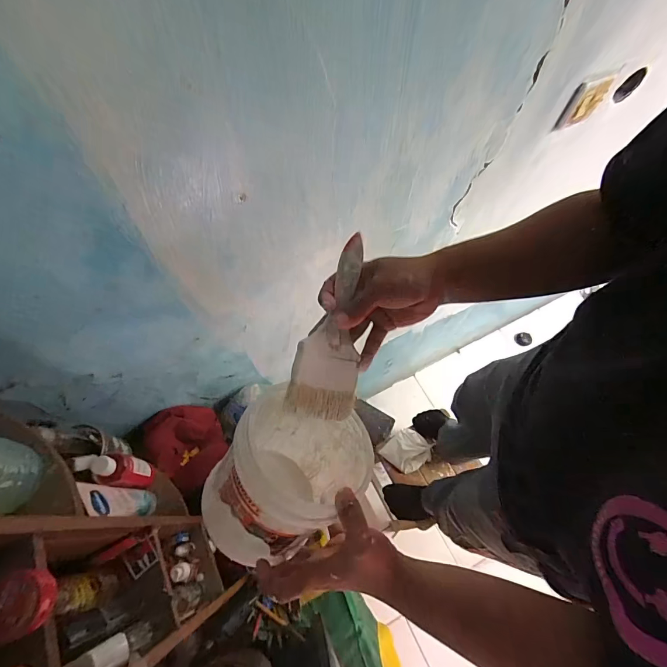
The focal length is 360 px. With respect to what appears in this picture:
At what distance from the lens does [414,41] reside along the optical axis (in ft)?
1.298

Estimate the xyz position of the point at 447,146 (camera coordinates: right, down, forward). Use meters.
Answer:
(0.177, -0.292, 0.562)

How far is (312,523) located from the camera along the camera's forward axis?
32.0cm

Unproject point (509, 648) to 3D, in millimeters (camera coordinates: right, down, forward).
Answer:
(156, 278, 319)

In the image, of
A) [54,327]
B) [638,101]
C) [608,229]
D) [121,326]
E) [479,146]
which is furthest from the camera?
[638,101]

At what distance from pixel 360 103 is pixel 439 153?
0.624ft

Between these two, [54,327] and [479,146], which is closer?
[54,327]

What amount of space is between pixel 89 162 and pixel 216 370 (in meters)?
0.517

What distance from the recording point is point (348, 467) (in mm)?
412

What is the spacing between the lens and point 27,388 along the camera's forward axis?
1.778 ft

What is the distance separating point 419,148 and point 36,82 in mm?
450

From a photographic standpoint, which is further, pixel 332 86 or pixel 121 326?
pixel 121 326

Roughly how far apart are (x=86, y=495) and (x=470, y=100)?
2.503 feet

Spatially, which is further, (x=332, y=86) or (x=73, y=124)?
(x=332, y=86)

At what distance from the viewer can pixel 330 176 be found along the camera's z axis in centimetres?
50.4

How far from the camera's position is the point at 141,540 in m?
0.467

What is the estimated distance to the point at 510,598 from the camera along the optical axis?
34.3 centimetres

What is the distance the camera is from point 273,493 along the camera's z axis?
0.304 m

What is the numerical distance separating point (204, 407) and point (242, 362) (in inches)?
7.01

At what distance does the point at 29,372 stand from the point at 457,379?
67.09 inches

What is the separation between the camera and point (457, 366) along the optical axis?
6.047 feet

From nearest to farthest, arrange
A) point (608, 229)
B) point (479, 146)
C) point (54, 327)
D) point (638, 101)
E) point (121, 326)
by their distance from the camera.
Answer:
point (608, 229) < point (54, 327) < point (121, 326) < point (479, 146) < point (638, 101)

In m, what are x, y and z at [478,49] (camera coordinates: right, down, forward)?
(0.181, -0.356, 0.452)
